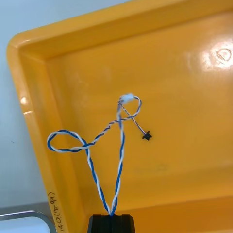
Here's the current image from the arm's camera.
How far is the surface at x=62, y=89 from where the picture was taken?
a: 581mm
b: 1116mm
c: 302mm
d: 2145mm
c
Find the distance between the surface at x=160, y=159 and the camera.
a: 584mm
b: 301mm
b
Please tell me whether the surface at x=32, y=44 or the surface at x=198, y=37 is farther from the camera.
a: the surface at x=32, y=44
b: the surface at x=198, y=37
b
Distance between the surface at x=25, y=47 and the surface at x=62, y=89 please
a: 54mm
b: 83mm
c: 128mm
b
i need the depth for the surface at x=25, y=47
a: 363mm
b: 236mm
b
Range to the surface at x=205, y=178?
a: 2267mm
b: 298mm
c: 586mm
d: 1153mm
b
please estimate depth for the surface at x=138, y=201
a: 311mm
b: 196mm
a
